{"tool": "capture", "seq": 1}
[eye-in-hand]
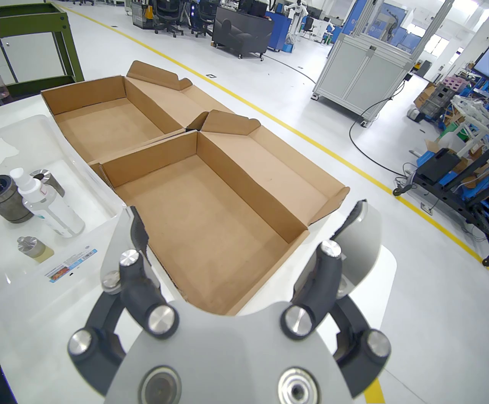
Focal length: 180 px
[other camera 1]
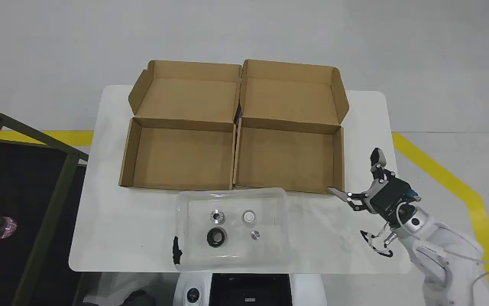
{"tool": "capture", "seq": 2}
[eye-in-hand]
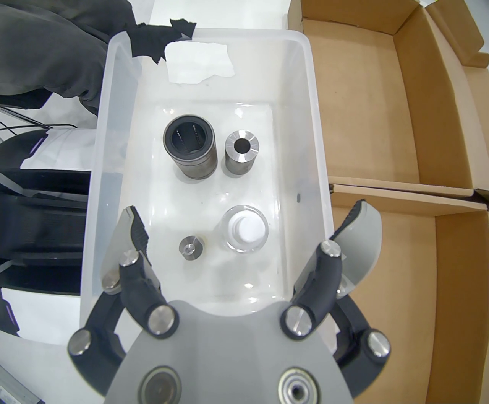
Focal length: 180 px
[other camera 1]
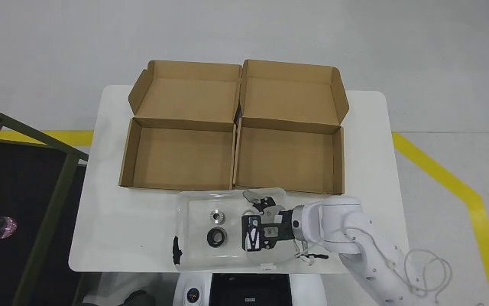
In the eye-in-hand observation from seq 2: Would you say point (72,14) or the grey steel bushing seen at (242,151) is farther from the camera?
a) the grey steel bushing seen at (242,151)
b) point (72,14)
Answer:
b) point (72,14)
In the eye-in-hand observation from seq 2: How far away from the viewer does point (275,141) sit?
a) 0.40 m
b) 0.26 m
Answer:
b) 0.26 m
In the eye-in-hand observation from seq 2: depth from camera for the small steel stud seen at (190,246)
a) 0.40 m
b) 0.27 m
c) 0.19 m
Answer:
c) 0.19 m
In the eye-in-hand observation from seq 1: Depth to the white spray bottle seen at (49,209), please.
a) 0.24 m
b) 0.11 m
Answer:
a) 0.24 m
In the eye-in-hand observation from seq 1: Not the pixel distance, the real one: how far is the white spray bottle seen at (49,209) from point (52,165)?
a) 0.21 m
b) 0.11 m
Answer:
a) 0.21 m
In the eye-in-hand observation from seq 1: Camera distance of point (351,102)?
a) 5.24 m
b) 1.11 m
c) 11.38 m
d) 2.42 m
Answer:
d) 2.42 m
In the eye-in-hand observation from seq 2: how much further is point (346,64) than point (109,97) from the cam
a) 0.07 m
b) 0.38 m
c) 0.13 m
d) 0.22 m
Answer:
c) 0.13 m
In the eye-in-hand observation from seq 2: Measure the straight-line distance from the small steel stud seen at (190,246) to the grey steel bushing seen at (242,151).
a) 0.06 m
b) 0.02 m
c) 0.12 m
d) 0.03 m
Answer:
c) 0.12 m
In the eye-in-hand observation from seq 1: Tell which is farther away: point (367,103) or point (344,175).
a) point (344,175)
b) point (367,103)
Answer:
b) point (367,103)
